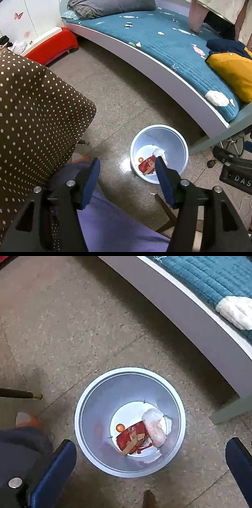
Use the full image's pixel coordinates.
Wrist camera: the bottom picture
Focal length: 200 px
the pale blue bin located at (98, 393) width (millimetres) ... 247
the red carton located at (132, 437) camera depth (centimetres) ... 62
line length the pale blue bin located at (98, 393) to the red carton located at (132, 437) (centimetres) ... 21
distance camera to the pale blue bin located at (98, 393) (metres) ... 0.49
